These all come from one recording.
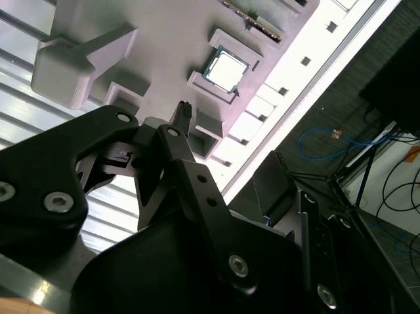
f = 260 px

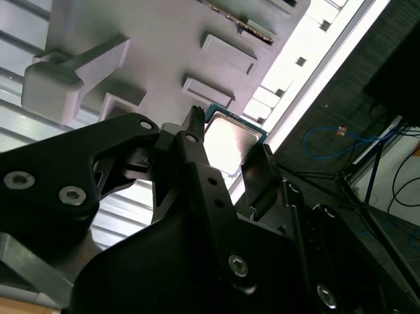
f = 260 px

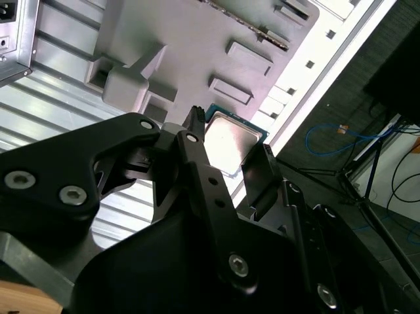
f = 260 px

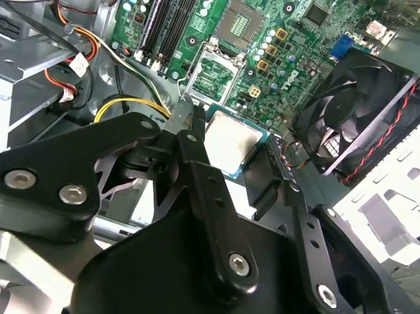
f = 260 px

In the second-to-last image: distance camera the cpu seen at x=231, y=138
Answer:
5.7 inches.
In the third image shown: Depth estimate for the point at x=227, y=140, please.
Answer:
5.7 inches.
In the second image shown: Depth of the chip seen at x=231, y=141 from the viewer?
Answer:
5.9 inches.
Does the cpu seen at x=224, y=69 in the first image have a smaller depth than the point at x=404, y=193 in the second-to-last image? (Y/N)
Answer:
Y.
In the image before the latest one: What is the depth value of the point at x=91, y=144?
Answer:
3.3 inches.
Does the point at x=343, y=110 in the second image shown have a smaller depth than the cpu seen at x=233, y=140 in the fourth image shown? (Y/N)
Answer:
N.
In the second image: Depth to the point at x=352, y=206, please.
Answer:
43.5 inches.
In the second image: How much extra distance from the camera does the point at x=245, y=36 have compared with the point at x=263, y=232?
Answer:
6.1 inches.
